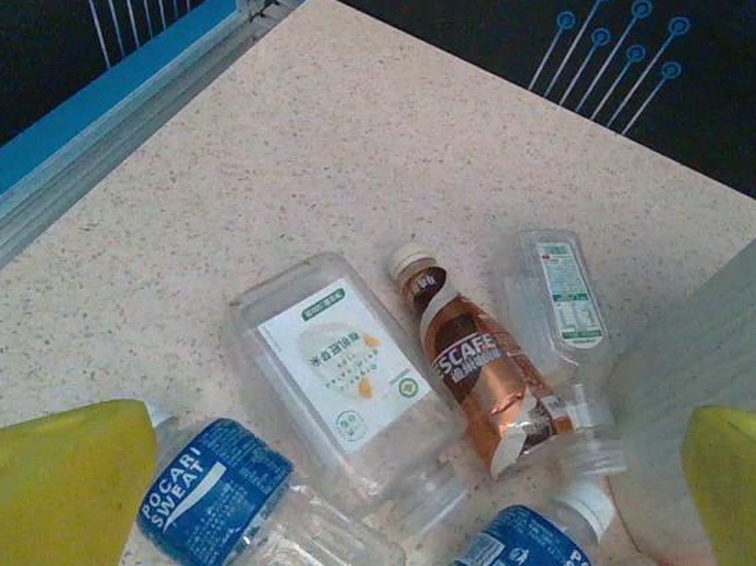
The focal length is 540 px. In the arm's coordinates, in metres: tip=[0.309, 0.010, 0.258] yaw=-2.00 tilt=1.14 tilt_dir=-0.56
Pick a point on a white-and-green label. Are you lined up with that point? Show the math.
White-and-green label: at (335, 366)
Going straight down, the gripper lands at: (303, 553)
Error right in the image ≈ 0.007 m
Error up in the image ≈ 0.092 m
Image right, in the arm's axes = (cos(yaw), sin(yaw)) = (cos(-2.00), sin(-2.00)) = (-0.416, -0.909)
Image up, in the arm's axes = (-sin(yaw), cos(yaw)) = (0.909, -0.416)
Move = error right × image right + error up × image up = 0.007 × (-0.416, -0.909) + 0.092 × (0.909, -0.416) = (0.081, -0.045) m
Target = tip + move = (0.309, 0.010) + (0.081, -0.045) = (0.390, -0.035) m
Length of the move = √(0.081² + (-0.045)²) = 0.093 m
Lined up (within 0.02 m)? 0.093 ≥ 0.02, so no
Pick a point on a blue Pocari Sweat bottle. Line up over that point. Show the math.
Blue Pocari Sweat bottle: at (202, 491)
Going straight down, the gripper lands at: (303, 553)
Error right in the image ≈ -0.048 m
Error up in the image ≈ 0.022 m
Image right, in the arm's axes = (cos(yaw), sin(yaw)) = (cos(-2.00), sin(-2.00)) = (-0.416, -0.909)
Image up, in the arm's axes = (-sin(yaw), cos(yaw)) = (0.909, -0.416)
Move = error right × image right + error up × image up = -0.048 × (-0.416, -0.909) + 0.022 × (0.909, -0.416) = (0.040, 0.034) m
Target = tip + move = (0.309, 0.010) + (0.040, 0.034) = (0.349, 0.044) m
Length of the move = √(0.040² + 0.034²) = 0.052 m
Lined up before moving (within 0.02 m)? 0.052 ≥ 0.02, so no
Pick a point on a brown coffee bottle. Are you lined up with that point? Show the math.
Brown coffee bottle: at (482, 381)
Going straight down, the gripper lands at: (303, 553)
Error right in the image ≈ 0.092 m
Error up in the image ≈ 0.092 m
Image right, in the arm's axes = (cos(yaw), sin(yaw)) = (cos(-2.00), sin(-2.00)) = (-0.416, -0.909)
Image up, in the arm's axes = (-sin(yaw), cos(yaw)) = (0.909, -0.416)
Move = error right × image right + error up × image up = 0.092 × (-0.416, -0.909) + 0.092 × (0.909, -0.416) = (0.045, -0.122) m
Target = tip + move = (0.309, 0.010) + (0.045, -0.122) = (0.354, -0.112) m
Length of the move = √(0.045² + (-0.122)²) = 0.130 m
Lined up (within 0.02 m)? 0.130 ≥ 0.02, so no
